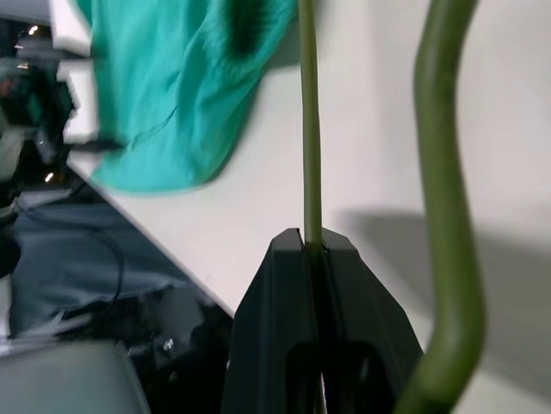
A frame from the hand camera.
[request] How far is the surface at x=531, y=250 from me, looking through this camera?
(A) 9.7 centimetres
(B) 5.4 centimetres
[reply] (A)
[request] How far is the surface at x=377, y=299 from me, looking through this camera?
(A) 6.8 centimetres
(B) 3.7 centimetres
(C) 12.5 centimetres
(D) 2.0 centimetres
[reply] (A)
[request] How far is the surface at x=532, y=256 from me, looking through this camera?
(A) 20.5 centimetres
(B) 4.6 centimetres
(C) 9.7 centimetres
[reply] (C)
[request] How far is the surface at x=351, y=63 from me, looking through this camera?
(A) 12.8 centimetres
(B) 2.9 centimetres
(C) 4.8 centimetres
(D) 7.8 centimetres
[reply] (A)
